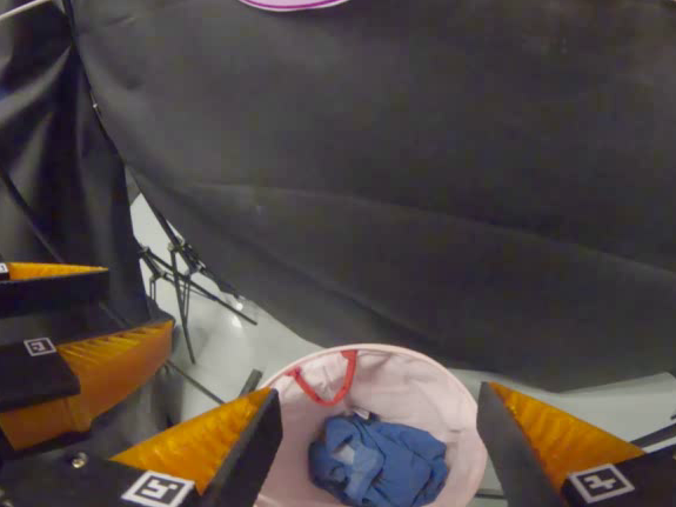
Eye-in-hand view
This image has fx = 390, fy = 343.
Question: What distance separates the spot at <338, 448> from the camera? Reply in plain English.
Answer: Estimated at 538mm.

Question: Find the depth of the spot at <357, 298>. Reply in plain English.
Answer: Depth: 636mm.

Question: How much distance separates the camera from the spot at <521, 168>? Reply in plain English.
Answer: Depth: 360mm.

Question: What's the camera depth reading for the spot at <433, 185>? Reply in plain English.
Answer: It's roughly 427mm from the lens.

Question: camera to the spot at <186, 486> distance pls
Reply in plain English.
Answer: Somewhere near 70mm.

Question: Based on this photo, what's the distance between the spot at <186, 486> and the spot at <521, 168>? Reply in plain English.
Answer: approx 409mm

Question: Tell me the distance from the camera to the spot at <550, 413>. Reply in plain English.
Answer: 106mm from the camera.

